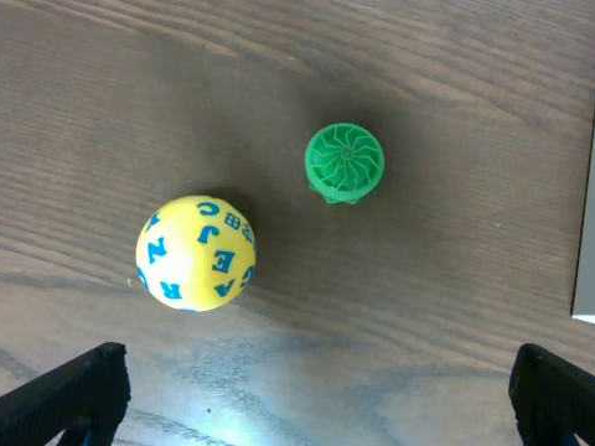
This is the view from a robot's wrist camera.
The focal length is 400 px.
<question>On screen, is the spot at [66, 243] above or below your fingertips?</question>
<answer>In the photo, the spot at [66, 243] is above the fingertips.</answer>
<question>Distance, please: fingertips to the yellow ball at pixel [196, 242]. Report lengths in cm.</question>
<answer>The yellow ball at pixel [196, 242] is 12.6 centimeters away.</answer>
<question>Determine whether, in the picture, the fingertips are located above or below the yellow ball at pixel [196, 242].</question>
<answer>The fingertips appear below the yellow ball at pixel [196, 242] in the picture.</answer>
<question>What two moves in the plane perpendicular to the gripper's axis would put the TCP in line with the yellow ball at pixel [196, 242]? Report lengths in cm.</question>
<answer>The sideways and vertical offset from the gripper's axis to the yellow ball at pixel [196, 242] is 5.9 centimeters left and 2.6 centimeters down.</answer>
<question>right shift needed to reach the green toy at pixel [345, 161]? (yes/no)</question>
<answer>Yes</answer>
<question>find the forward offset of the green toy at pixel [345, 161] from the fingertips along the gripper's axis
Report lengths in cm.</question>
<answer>Approximately 17.8 centimeters.</answer>
